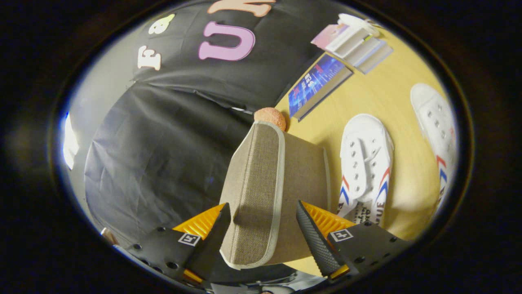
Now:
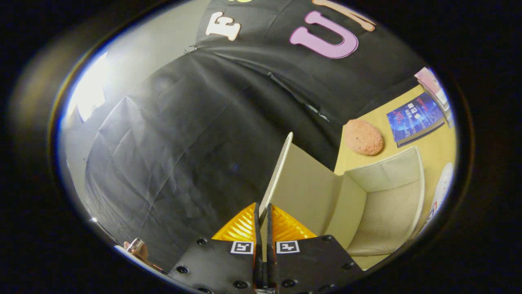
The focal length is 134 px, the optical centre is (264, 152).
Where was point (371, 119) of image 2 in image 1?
[285, 104]
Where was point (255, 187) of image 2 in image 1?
[201, 189]
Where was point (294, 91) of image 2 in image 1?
[217, 100]
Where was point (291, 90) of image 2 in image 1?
[214, 100]
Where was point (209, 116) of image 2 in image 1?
[154, 141]
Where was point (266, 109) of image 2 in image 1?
[194, 123]
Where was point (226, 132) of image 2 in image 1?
[167, 151]
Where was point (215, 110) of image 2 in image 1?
[157, 135]
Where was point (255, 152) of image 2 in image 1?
[192, 161]
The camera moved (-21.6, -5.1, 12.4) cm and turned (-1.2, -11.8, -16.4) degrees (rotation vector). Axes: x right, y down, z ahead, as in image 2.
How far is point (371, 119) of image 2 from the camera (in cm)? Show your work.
In image 1: (285, 104)
Lens distortion: too large to triangulate
Depth by eye ≈ 49.2 cm
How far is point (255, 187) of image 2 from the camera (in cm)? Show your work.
In image 1: (201, 189)
Lens distortion: too large to triangulate
Depth by eye ≈ 57.6 cm
